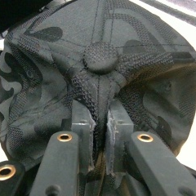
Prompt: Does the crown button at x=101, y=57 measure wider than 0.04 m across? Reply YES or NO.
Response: NO

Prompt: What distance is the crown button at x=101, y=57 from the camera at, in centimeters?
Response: roughly 9.6 cm

